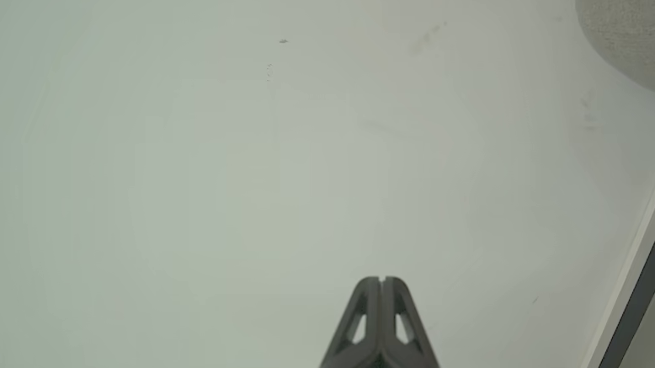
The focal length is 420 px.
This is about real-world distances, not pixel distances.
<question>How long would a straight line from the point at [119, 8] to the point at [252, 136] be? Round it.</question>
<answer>0.19 m</answer>
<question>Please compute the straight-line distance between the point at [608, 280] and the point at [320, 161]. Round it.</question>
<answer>0.47 m</answer>
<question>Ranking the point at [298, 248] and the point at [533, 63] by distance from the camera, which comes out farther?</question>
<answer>The point at [298, 248]</answer>
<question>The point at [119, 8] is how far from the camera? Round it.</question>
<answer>0.53 m</answer>
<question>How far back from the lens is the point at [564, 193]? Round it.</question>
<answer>0.53 m</answer>
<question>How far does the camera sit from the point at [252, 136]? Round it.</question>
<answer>0.55 m</answer>
